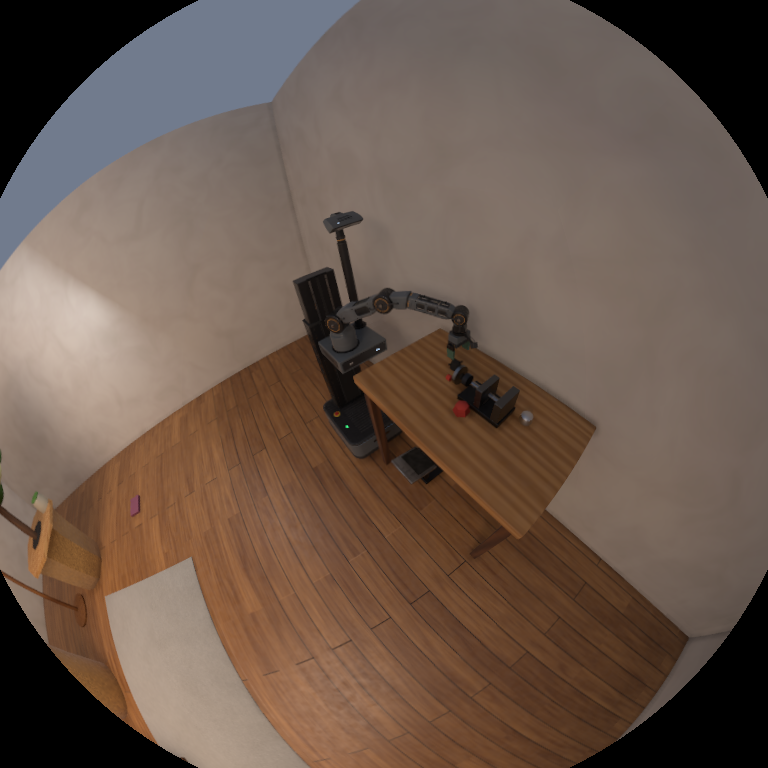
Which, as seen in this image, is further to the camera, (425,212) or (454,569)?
(454,569)

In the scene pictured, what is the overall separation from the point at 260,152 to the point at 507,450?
323.6cm

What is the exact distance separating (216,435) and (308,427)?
105.5 centimetres

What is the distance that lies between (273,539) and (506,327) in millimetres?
1914

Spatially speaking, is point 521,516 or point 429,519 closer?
point 521,516

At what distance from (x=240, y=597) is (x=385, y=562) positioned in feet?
3.466

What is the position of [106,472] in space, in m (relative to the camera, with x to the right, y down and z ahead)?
(-3.817, 1.217, 1.874)

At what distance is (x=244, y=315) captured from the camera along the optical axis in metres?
2.609

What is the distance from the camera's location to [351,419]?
71.77 inches

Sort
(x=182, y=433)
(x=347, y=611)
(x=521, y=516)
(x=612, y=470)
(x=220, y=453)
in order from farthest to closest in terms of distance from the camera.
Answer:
(x=182, y=433)
(x=220, y=453)
(x=347, y=611)
(x=612, y=470)
(x=521, y=516)

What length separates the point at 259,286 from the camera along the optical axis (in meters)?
2.543

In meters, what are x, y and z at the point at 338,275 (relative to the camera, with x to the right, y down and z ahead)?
(-0.428, -1.019, 2.244)

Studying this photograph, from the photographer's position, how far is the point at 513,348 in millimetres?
1069

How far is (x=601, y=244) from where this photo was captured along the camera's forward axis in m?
0.507

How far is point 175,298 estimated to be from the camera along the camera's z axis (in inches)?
78.08

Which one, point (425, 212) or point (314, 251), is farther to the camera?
point (314, 251)

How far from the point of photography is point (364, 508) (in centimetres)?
157.6

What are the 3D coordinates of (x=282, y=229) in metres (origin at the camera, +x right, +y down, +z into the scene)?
(-1.120, -1.705, 2.330)

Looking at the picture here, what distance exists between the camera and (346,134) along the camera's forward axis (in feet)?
3.436

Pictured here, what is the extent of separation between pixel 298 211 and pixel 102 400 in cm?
327.1

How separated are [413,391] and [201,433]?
2.406m

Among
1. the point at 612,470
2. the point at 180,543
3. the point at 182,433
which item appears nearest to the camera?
the point at 612,470

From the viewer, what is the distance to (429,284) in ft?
4.357
